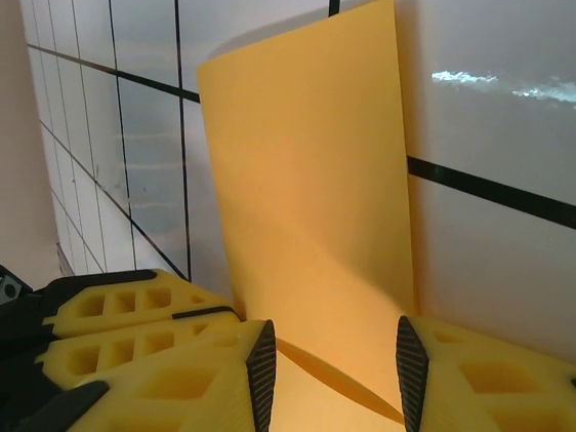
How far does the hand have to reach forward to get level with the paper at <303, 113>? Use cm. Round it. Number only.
5

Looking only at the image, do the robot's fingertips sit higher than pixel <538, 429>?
yes

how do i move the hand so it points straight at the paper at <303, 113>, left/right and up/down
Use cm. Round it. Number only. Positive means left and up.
(1, 4)

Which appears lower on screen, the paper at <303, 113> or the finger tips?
the finger tips

